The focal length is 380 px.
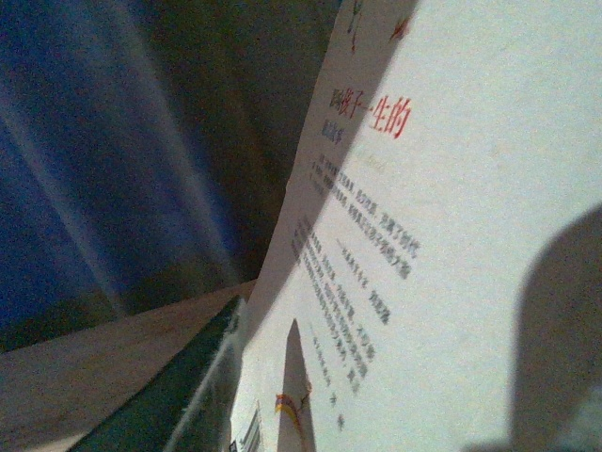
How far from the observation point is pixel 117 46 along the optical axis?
13.03 inches

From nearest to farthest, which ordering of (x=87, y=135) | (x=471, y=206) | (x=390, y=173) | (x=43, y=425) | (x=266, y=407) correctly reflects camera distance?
(x=471, y=206), (x=390, y=173), (x=266, y=407), (x=43, y=425), (x=87, y=135)

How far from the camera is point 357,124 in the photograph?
9.4 cm

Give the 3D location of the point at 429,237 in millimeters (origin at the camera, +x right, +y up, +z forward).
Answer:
(21, -1, 62)

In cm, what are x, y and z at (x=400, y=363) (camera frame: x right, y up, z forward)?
(1.7, -2.3, 6.5)

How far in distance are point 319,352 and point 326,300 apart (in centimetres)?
1.3

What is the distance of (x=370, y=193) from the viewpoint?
0.272 feet

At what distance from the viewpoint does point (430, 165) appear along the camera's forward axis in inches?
2.55

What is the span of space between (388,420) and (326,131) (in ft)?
0.265

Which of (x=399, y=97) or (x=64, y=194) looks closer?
(x=399, y=97)

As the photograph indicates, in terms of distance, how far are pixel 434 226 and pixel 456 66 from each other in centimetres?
2.7

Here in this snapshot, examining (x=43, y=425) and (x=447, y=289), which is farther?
(x=43, y=425)

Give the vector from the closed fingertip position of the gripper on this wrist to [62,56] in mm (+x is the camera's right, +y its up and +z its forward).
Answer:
(-220, 176, 228)

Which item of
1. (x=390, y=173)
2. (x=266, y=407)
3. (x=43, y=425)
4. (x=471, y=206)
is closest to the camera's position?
(x=471, y=206)

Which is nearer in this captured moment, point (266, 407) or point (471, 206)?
point (471, 206)

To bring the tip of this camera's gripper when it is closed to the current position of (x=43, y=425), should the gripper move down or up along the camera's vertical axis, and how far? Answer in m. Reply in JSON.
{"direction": "down", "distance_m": 0.105}

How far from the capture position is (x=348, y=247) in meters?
0.089

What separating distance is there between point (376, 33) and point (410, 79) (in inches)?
0.99

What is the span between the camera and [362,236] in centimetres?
8.3

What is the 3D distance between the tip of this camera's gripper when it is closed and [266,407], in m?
0.051

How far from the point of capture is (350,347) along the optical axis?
0.080 metres

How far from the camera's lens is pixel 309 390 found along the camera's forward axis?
9.6 centimetres

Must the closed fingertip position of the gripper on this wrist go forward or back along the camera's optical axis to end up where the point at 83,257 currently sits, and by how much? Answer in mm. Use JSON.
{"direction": "forward", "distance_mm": 288}

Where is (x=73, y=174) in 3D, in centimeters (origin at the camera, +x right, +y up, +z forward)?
(-21.9, 5.5, 35.9)

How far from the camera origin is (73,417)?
240 millimetres

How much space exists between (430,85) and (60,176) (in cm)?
38.7

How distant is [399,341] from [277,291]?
0.078 m
